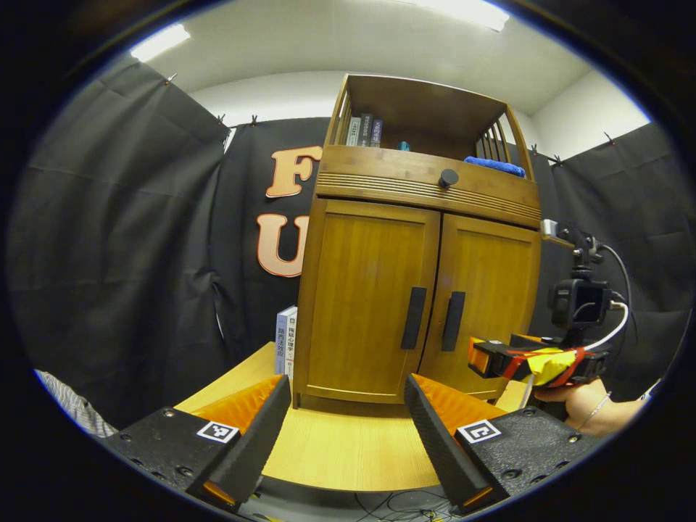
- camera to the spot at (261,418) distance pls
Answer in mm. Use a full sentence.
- In this image, the depth of the spot at (261,418) is roughly 84 mm.
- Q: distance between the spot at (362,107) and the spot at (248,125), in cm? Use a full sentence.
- The distance of the spot at (362,107) from the spot at (248,125) is about 80.2 cm.
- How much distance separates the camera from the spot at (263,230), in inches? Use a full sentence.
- In this image, the depth of the spot at (263,230) is roughly 41.8 in.
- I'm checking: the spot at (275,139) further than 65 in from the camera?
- No.
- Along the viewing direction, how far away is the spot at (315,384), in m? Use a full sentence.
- Relative to the camera, the spot at (315,384) sits at a depth of 0.473 m.
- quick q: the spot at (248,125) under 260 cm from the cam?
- Yes.
